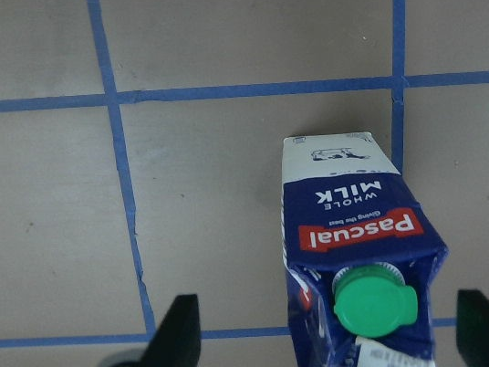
Input: how do i move the hand so it points straight at the green cap, left/right and up/down
In cm, please. Number only. Use signs: + is right and down.
Output: [2.3, 1.1]
Input: Would the hand remain short of the green cap following a 4.6 centimetres forward move along its axis?
Output: nope
